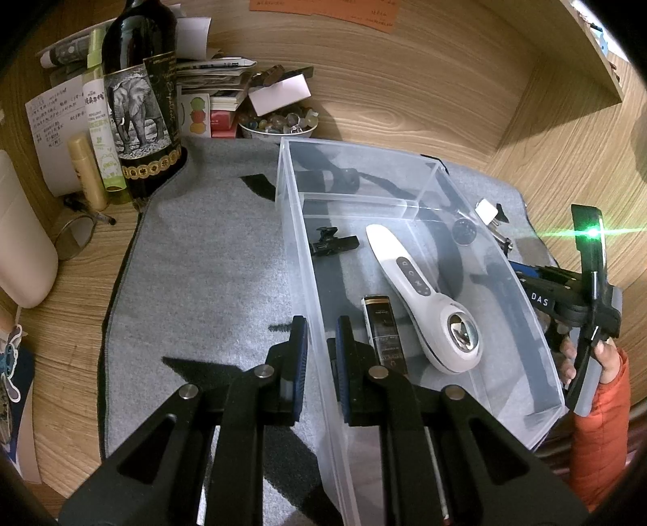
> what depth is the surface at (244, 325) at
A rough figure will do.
16 centimeters
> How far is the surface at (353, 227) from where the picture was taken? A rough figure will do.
24 centimeters
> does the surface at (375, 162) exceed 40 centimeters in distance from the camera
no
